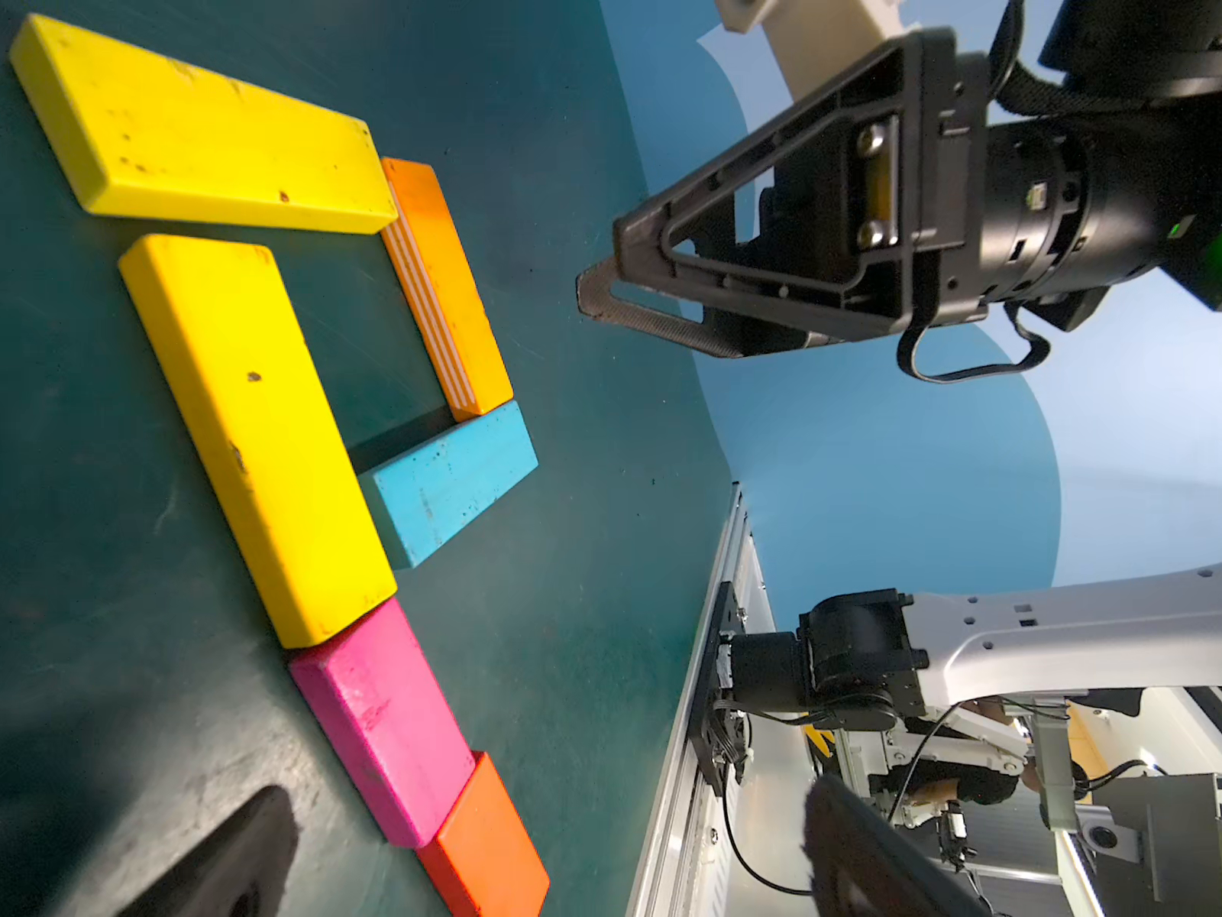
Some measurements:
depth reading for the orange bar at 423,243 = 17.7 cm
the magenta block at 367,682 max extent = 6.0 cm
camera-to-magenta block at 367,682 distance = 13.2 cm
